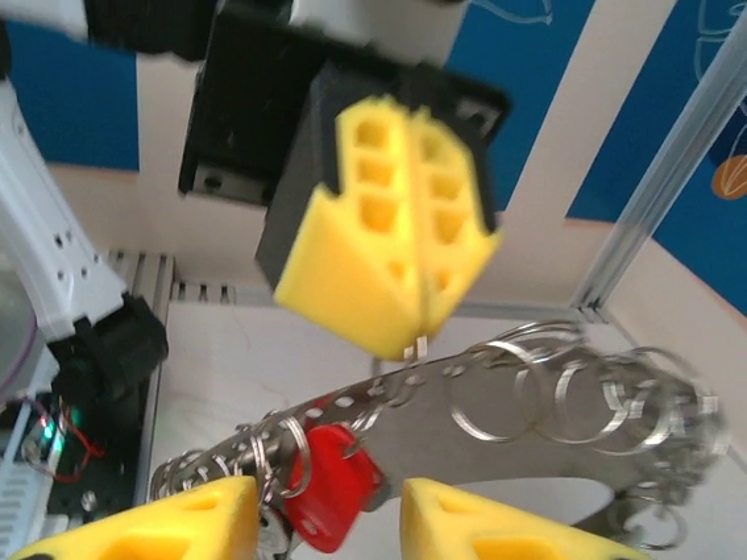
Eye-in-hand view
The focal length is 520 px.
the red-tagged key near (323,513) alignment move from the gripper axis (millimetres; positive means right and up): [-1, -23]
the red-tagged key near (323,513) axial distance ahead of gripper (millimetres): 18
